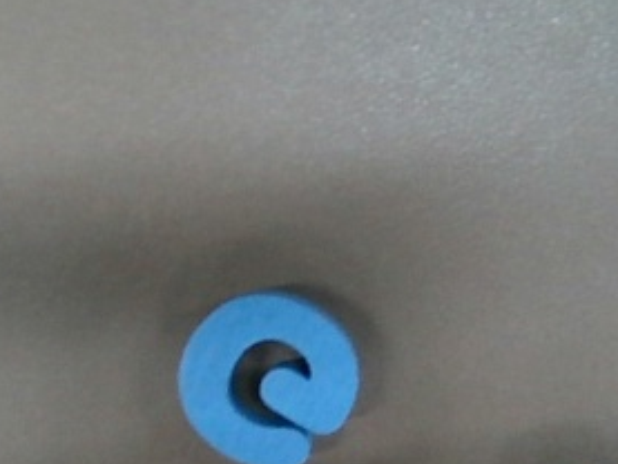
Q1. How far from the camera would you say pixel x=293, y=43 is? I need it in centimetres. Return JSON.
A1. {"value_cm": 15.4}

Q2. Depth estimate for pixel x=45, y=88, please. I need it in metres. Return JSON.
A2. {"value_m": 0.155}

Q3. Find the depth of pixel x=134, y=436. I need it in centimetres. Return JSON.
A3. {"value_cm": 16.1}

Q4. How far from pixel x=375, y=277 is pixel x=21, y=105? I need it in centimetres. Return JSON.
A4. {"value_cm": 7.0}

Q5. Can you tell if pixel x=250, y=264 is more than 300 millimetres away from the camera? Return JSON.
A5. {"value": false}

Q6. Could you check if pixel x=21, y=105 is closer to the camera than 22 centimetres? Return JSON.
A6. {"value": true}

